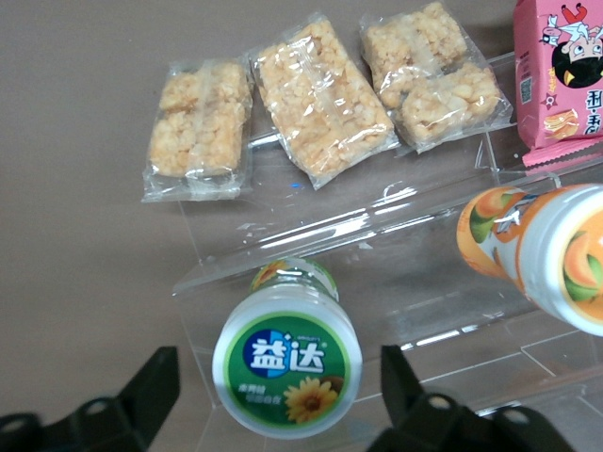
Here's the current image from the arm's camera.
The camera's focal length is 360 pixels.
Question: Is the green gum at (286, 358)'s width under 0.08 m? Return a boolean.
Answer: true

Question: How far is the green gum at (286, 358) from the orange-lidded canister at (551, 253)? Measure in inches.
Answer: About 4.0 in.

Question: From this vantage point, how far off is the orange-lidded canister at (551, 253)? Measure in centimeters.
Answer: Estimated at 12.7 cm.

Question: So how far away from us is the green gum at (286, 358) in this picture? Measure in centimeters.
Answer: I'd estimate 12.9 cm.

